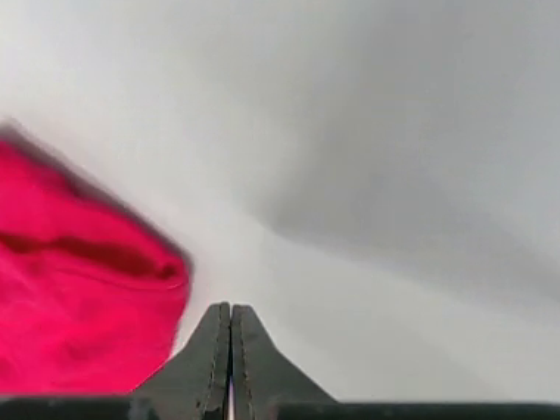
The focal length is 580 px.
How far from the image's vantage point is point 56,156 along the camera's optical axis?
0.651ft

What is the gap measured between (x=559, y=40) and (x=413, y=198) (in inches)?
1.95

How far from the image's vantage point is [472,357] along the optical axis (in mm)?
175

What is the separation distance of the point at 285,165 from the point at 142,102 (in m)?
0.047

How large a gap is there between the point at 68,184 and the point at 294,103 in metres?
0.099

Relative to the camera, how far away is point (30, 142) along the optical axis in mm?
200

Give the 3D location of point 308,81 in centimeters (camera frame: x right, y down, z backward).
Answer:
(0.7, -3.1, -14.3)

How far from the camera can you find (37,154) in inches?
7.97

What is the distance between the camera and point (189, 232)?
19.1cm

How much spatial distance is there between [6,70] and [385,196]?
0.129 m

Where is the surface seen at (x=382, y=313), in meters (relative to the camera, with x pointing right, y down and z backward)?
(0.032, 0.032, -0.180)

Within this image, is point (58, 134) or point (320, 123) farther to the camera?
point (58, 134)

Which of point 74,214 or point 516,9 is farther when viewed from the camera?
point 74,214

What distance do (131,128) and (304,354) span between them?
0.098 m

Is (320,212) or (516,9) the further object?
(320,212)

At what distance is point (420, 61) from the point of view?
0.130 meters

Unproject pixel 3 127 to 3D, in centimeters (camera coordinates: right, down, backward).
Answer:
(-10.0, -3.0, -20.2)

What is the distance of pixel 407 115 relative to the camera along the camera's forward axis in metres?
0.139

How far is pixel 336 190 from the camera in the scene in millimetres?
158

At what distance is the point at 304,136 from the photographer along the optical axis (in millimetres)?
152

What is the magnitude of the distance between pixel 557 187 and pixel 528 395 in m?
0.070
